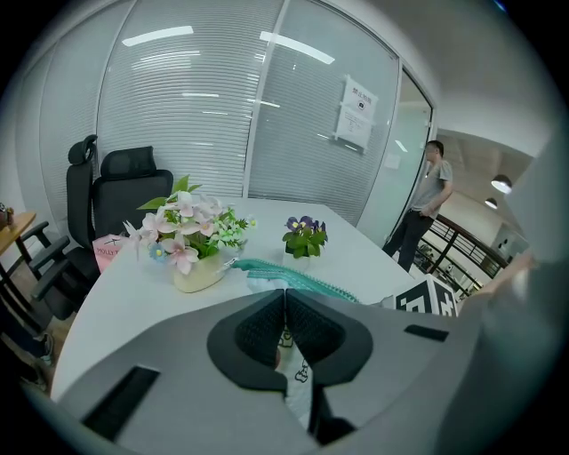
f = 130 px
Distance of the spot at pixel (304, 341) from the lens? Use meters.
0.076 m
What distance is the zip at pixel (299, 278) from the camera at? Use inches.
5.1 in
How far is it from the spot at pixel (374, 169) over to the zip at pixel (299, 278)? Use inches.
52.2 in
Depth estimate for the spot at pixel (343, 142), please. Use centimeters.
83.0 cm
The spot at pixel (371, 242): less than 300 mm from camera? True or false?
false
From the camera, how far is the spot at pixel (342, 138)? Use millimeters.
801 mm
